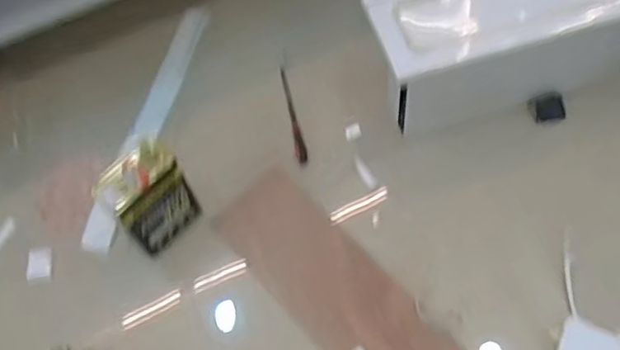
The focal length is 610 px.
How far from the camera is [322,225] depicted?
1423 mm

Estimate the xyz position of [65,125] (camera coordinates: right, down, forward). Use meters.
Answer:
(-0.592, -0.121, 1.489)

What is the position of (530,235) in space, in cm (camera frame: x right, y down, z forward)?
(48.2, 13.3, 134.4)

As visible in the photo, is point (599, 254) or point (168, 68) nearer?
point (599, 254)

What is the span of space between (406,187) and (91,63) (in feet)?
2.80

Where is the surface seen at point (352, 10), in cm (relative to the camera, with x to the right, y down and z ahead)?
(10.9, -42.2, 157.7)

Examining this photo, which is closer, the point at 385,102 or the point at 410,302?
the point at 410,302

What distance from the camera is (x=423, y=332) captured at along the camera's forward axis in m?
1.25

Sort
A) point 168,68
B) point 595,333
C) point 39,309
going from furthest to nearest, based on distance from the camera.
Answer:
point 168,68, point 39,309, point 595,333

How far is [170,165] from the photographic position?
49.51 inches

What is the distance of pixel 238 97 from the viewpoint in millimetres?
1581

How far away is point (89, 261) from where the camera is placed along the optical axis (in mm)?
1395

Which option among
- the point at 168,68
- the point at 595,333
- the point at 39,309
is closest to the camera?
the point at 595,333

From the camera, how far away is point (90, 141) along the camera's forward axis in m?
1.50

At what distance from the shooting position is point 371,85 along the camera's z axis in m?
1.52

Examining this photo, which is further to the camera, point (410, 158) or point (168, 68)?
point (168, 68)

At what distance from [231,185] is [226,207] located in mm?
56

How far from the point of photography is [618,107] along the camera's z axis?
1.44m

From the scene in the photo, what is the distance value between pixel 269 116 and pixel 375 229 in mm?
408

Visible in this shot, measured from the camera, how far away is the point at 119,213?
1212 mm

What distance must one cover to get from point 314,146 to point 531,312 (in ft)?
2.00

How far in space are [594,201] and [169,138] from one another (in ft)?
3.29

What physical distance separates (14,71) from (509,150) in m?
1.22
